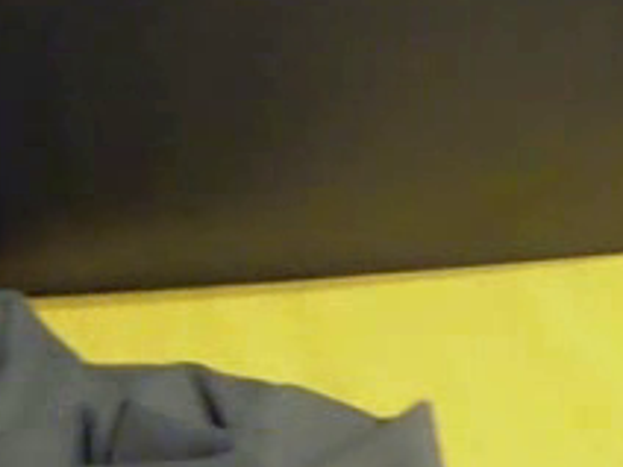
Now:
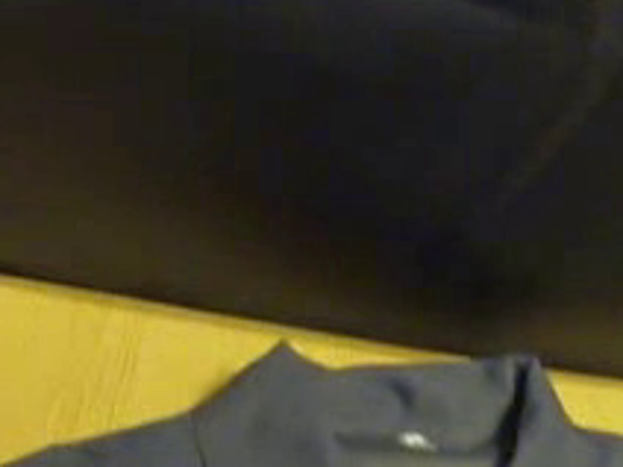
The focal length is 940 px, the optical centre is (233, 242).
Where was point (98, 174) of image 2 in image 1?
out of view
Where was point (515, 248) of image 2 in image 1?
out of view
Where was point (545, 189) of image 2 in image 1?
out of view
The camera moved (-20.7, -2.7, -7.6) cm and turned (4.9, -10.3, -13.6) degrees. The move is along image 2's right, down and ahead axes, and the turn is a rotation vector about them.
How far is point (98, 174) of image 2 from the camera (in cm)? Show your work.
Match in image 1: out of view, so can't triangulate
Depth ~ 44.4 cm
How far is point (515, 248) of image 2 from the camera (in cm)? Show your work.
Match in image 1: out of view, so can't triangulate
Depth ~ 45.6 cm
